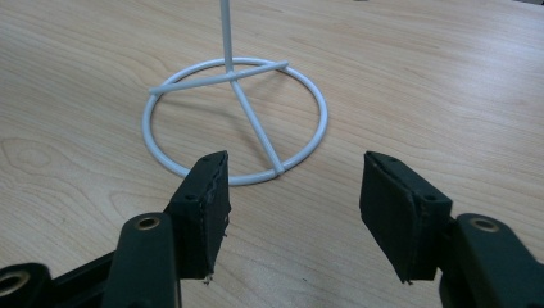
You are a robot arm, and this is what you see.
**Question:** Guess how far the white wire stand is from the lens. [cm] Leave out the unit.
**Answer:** 24.9

